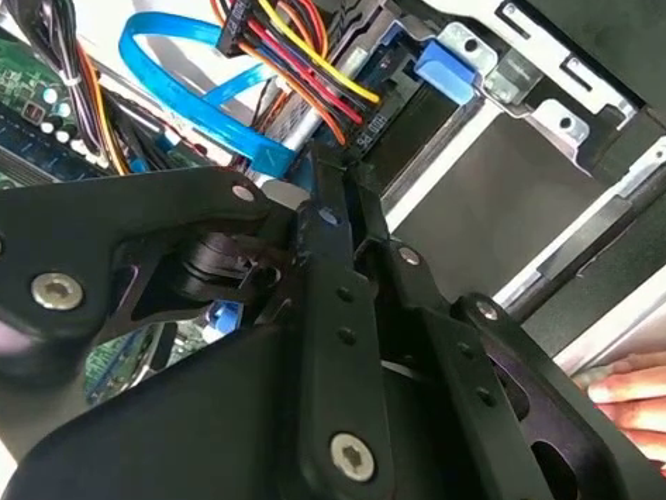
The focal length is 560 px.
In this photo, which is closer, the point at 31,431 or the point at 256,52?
the point at 31,431

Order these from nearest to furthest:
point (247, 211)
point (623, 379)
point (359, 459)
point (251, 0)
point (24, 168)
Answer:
point (359, 459) < point (247, 211) < point (251, 0) < point (24, 168) < point (623, 379)

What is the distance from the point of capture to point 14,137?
28.2 centimetres

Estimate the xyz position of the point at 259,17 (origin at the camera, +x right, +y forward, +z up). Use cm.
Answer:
(-2.1, 15.2, 6.5)

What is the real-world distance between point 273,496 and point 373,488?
0.011 m

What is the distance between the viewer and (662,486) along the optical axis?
0.092 m

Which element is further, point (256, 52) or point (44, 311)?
point (256, 52)

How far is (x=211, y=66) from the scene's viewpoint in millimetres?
301

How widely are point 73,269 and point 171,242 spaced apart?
0.085ft

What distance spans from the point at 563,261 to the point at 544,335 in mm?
24

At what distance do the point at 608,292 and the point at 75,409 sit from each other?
0.495 feet

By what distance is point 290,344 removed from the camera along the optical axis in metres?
0.082

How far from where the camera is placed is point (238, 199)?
113 millimetres

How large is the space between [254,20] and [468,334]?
0.351 feet

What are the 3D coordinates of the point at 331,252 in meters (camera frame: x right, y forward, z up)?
(0.000, 0.109, 0.000)

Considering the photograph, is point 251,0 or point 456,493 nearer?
point 456,493

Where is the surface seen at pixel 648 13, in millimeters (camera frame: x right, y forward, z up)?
(73, 130, 55)

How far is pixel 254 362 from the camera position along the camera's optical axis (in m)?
0.079

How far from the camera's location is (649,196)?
158 millimetres

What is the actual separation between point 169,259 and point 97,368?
31.2 centimetres

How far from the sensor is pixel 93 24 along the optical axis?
28.8cm

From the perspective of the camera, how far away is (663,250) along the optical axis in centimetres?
16.2

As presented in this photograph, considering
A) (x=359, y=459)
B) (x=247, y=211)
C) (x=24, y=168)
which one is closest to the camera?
(x=359, y=459)
